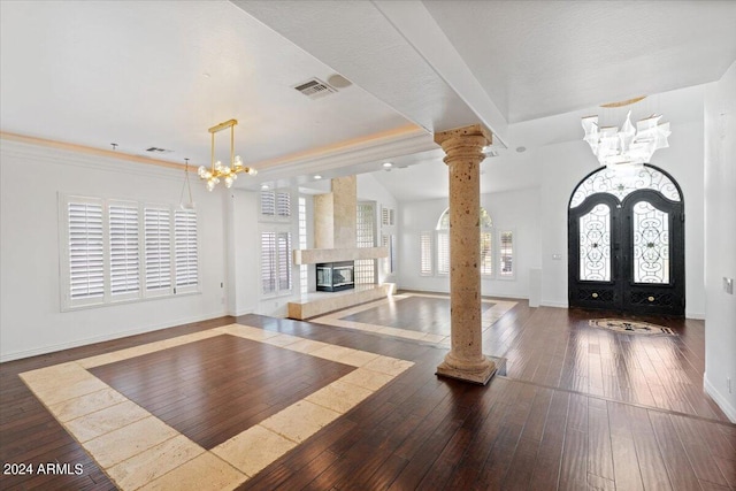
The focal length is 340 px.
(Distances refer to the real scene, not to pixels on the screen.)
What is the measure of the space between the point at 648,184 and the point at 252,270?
831 centimetres

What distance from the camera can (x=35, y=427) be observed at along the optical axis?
2820mm

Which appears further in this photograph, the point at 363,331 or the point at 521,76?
the point at 363,331

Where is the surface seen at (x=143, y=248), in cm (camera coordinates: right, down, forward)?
(-386, 6, 576)

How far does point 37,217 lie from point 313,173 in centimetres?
391

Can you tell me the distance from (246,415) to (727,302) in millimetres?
4131

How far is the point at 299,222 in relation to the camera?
350 inches

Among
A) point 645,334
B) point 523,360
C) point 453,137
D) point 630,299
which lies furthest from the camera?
point 630,299

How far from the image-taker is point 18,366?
427cm

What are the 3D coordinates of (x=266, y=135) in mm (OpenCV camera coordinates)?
(-1414, -1534, 4664)

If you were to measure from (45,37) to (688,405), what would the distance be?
5919 millimetres

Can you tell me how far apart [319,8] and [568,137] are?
6941 mm

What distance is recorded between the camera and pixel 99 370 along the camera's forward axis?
4.06 m

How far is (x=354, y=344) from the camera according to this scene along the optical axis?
500 centimetres

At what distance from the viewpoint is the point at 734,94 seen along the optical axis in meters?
2.67

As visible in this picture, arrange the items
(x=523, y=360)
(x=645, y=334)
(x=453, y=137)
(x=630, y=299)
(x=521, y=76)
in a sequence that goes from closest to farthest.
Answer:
(x=521, y=76) → (x=453, y=137) → (x=523, y=360) → (x=645, y=334) → (x=630, y=299)

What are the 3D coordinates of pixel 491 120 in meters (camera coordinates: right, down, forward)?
(1.26, -1.27, 3.41)

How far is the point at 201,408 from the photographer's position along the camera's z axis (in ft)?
10.1

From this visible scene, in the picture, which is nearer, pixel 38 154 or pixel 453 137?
pixel 453 137

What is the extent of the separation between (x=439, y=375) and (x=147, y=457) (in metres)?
2.68

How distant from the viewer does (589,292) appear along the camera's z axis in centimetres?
726

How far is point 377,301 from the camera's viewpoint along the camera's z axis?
9461 millimetres

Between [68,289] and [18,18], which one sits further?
[68,289]
